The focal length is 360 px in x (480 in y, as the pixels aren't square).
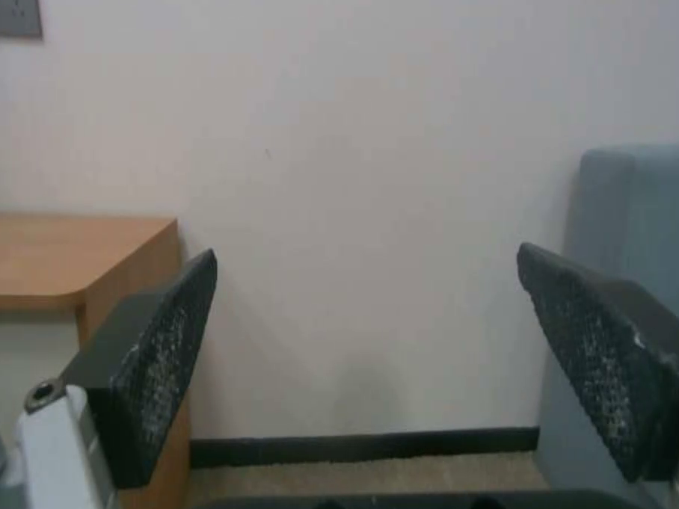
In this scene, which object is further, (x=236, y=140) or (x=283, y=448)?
(x=283, y=448)

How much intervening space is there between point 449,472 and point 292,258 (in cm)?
53.5

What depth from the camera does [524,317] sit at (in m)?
0.866

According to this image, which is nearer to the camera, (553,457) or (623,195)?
(623,195)

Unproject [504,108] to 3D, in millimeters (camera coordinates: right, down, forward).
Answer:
(342, -229, 753)

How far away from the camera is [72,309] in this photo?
409 mm

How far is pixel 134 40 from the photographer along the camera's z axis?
2.117 ft

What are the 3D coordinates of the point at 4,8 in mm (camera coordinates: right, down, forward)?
(-575, -317, 611)

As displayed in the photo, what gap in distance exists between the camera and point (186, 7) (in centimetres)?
64.4

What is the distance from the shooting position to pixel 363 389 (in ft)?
2.804

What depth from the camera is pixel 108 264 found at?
1.584 ft

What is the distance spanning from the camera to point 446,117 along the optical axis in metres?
0.743

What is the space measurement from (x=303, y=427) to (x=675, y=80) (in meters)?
1.002

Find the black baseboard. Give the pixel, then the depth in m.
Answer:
[366, 446], 0.880 m

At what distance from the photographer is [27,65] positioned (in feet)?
2.076

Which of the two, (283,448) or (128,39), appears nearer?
(128,39)

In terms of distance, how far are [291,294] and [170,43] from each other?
42.8cm

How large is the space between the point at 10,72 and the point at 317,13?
55.3 cm
